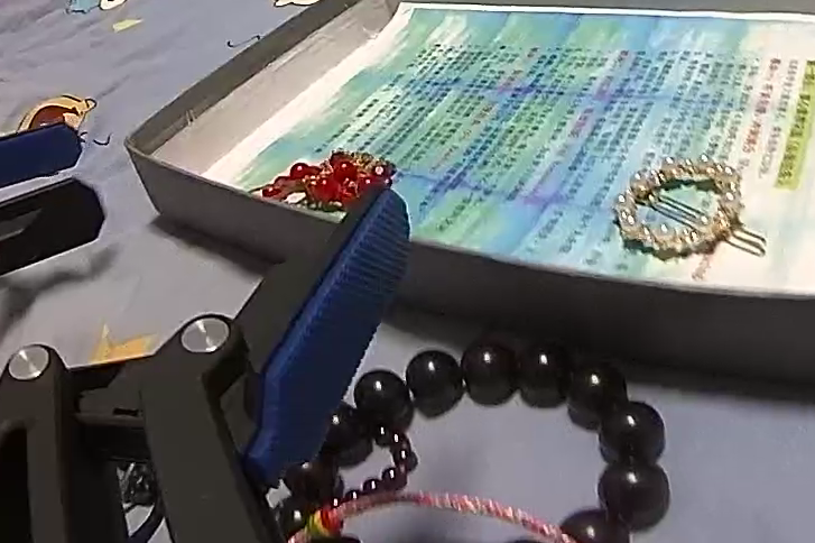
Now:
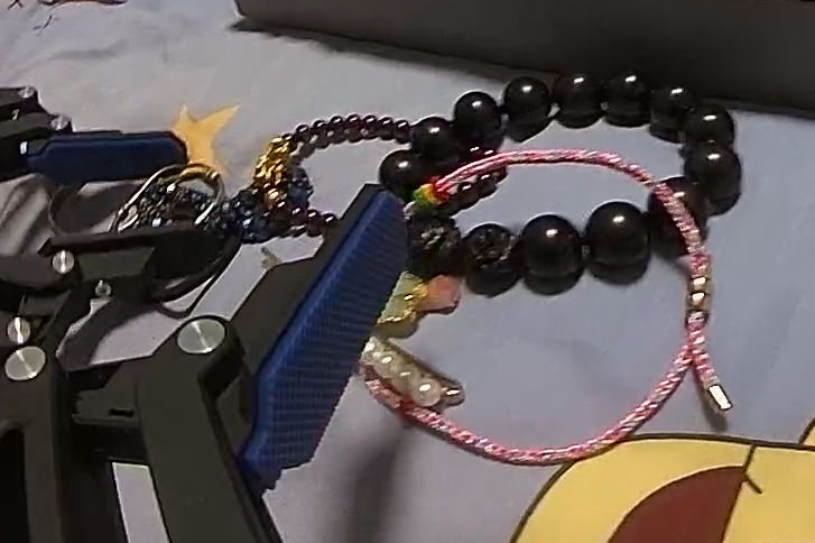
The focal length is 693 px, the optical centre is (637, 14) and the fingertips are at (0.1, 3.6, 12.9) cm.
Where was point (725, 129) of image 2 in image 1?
[651, 433]
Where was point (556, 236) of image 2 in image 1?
out of view
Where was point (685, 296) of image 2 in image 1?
out of view
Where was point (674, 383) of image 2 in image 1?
out of view
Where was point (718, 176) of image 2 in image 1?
[639, 497]
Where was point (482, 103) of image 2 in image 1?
[384, 385]
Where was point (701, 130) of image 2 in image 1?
[622, 434]
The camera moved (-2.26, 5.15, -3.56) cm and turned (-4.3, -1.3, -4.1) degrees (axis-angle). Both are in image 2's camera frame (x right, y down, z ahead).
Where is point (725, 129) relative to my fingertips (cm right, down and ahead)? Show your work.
In image 1: (651, 433)
Lens distortion: too large to triangulate
Depth ≈ 17.0 cm
Right of the camera = (x - centre x) * depth / focal length = (725 - 637) * 17.0 / 693 = 2.2 cm
Down from the camera = (y - centre y) * depth / focal length = (129 - 14) * 17.0 / 693 = 2.8 cm
Offset = (right, down, depth) - fingertips = (2.2, 2.8, 17.0) - (0.1, 3.6, 12.9) = (2.1, -0.8, 4.1) cm
Between the fingers? no
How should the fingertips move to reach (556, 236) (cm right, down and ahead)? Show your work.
In image 1: out of view, so can't triangulate
Depth ≈ 14.1 cm
Right of the camera ≈ -1.7 cm
Down from the camera ≈ 4.7 cm
Offset = (right, down, depth) - fingertips = (-1.7, 4.7, 14.1) - (0.1, 3.6, 12.9) = (-1.8, 1.1, 1.2) cm
Between the fingers? maybe
